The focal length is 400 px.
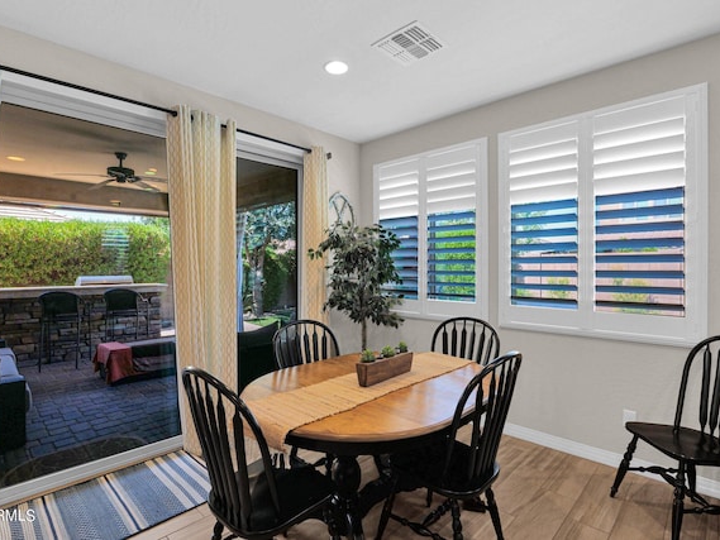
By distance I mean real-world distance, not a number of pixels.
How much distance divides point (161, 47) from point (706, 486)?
422 centimetres

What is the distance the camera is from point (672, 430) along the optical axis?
2.26 m

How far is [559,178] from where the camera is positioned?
2939 millimetres

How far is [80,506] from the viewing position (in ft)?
7.30

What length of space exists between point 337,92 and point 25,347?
107 inches

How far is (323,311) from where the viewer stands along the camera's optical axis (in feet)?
12.3

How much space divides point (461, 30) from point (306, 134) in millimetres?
1842

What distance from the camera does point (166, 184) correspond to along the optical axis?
2.88 metres

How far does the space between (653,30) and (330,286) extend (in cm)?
282

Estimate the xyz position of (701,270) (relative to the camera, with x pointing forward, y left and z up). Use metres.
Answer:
(2.41, -2.02, 0.00)

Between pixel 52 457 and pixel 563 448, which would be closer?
pixel 52 457

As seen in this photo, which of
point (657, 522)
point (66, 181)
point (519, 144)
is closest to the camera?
point (657, 522)

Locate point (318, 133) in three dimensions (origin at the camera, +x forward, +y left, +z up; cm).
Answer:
(388, 41, 134)

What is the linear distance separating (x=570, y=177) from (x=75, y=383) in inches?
145

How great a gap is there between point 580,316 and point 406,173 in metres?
1.99

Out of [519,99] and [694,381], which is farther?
[519,99]

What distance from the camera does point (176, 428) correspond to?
296 centimetres

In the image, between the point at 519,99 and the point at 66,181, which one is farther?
the point at 519,99

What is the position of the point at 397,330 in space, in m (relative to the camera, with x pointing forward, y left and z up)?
(3.98, -0.37, -0.61)

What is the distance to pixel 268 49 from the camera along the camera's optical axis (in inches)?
96.1

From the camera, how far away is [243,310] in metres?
3.38

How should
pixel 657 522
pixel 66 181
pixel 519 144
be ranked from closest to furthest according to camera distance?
pixel 657 522 < pixel 66 181 < pixel 519 144

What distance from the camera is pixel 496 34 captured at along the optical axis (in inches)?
91.5
